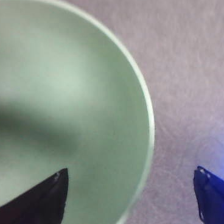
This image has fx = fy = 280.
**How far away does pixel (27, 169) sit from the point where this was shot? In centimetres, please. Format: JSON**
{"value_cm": 20.6}

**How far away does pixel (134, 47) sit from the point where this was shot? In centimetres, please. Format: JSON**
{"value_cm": 25.3}

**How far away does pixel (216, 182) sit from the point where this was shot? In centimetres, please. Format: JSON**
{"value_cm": 9.0}

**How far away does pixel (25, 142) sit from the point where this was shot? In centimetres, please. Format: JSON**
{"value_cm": 21.0}

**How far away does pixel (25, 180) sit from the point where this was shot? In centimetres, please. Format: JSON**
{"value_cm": 20.3}

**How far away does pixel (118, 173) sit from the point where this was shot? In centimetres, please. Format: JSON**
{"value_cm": 18.9}

